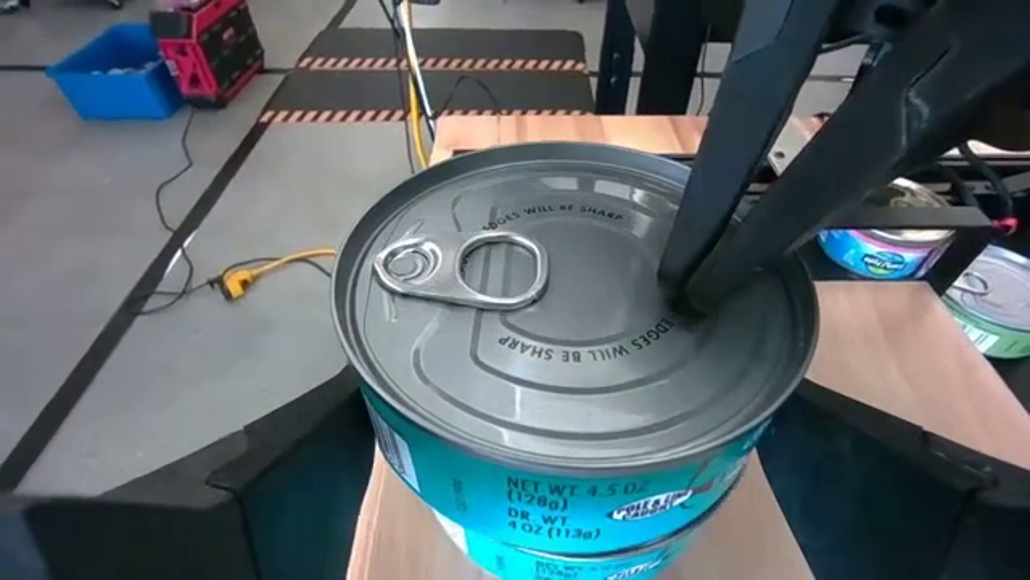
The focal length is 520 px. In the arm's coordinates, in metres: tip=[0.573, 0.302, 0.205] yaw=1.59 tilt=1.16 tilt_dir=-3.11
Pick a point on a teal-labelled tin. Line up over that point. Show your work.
Teal-labelled tin: pixel (572, 371)
Spot straight below the gripper: (567, 386)
Offset right in the picture ≈ -0.001 m
Offset up in the picture ≈ -0.020 m, ignoring height (the point only appears above the landing spot because of the viewpoint)
Picture right, in the arm's axes = (cos(yaw), sin(yaw)) = (cos(1.59), sin(1.59)) = (-0.019, 1.000)
Picture up, in the arm's axes = (-sin(yaw), cos(yaw)) = (-1.000, -0.019)
Move = offset right × picture right + offset up × picture up = -0.001 × (-0.019, 1.000) + (-0.020) × (-1.000, -0.019) = (0.020, -0.001) m
Target = tip + move = (0.573, 0.302) + (0.020, -0.001) = (0.593, 0.301) m
Distance to move = √(0.020² + (-0.001)²) = 0.02002 m
Lined up already (within 0.02 m)? 0.02002 ≥ 0.02, so no
